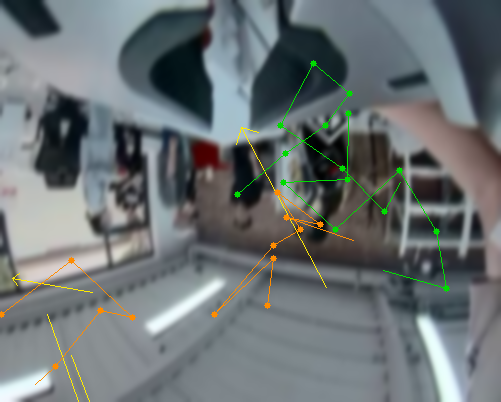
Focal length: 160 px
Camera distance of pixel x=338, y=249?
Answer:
2.56 m
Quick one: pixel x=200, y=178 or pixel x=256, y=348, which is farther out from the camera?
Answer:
Pixel x=200, y=178
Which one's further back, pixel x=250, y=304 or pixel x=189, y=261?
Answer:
Pixel x=189, y=261
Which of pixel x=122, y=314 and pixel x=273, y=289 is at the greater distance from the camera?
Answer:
Pixel x=273, y=289
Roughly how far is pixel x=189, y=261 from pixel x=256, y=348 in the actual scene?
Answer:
2.61 m
